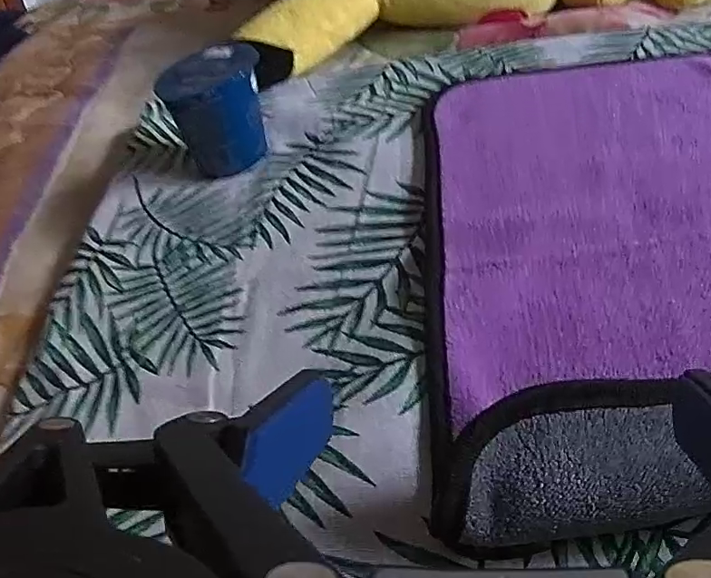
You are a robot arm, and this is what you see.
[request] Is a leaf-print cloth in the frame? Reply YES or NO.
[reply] YES
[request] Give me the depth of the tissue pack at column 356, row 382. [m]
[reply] I can't answer that: there isn't a tissue pack in the photo.
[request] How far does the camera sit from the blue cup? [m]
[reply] approximately 0.377 m
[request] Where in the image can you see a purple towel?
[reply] column 681, row 222
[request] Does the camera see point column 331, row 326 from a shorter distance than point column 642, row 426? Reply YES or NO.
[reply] NO
